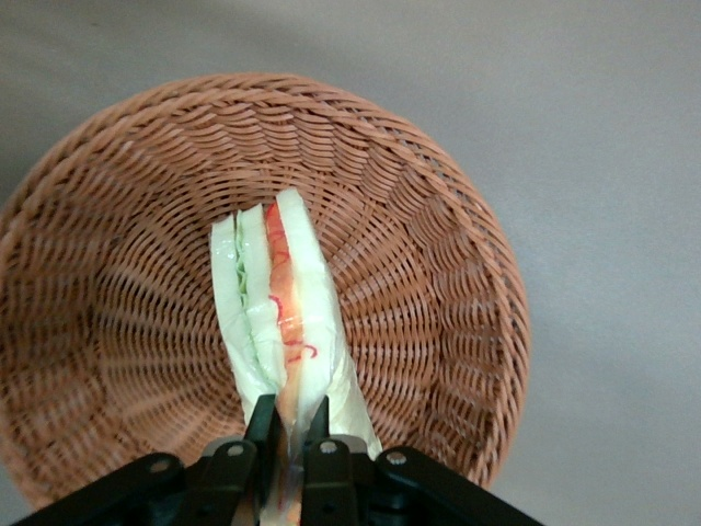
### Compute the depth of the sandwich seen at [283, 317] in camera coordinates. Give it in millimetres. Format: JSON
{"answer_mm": 159}

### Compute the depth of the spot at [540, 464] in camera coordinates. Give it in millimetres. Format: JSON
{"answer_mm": 294}

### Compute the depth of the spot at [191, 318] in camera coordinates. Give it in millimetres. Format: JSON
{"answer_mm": 263}

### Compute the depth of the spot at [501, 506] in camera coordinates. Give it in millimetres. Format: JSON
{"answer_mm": 92}

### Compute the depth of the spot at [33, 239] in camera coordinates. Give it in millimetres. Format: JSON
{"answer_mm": 220}

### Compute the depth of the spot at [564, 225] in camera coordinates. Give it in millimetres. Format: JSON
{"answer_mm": 275}

